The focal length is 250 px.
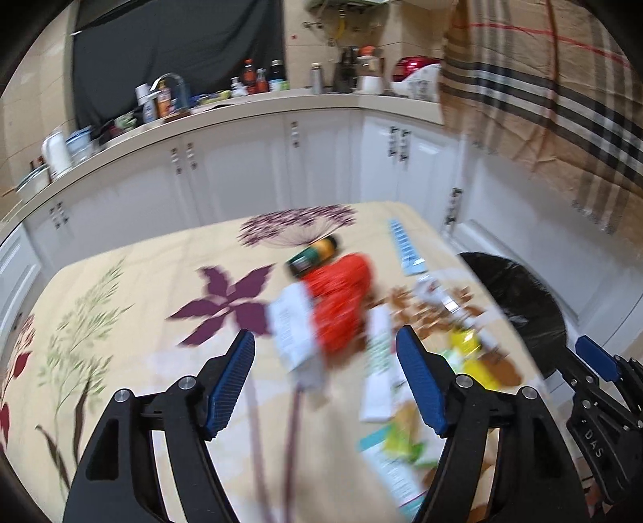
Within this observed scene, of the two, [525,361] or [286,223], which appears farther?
[286,223]

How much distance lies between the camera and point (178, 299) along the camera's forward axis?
0.244 meters

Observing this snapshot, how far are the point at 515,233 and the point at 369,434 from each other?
560 mm

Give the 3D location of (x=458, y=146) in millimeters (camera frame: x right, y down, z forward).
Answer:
(365, -337, 541)

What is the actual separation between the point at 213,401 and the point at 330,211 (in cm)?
33.9

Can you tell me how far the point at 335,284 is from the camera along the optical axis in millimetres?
196

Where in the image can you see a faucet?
[171,74]

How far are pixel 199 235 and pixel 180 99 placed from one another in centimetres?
128.4

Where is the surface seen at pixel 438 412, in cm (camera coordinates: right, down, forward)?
(3.6, 4.6, 6.4)

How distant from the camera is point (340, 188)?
1175 mm

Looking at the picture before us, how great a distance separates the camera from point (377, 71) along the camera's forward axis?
0.940m

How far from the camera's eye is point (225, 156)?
886 millimetres

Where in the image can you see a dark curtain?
(177, 52)

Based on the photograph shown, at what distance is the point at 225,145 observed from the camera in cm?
85.6

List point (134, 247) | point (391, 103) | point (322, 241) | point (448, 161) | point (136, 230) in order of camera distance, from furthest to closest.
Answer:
point (136, 230), point (391, 103), point (448, 161), point (134, 247), point (322, 241)

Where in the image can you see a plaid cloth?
(555, 101)

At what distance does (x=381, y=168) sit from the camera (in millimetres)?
956

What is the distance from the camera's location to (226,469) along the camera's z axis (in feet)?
0.392

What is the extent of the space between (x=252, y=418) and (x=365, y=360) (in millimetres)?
100

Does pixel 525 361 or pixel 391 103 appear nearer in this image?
pixel 525 361
